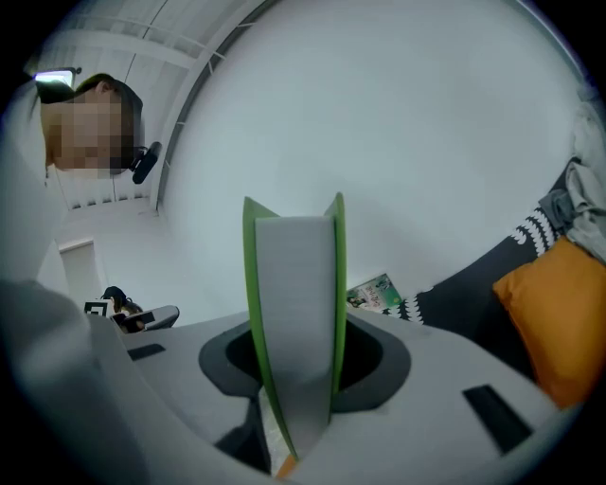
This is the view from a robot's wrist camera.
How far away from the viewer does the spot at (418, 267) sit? 42.3 centimetres
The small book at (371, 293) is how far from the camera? 49.5 centimetres
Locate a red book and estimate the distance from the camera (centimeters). I can't spot any red book.
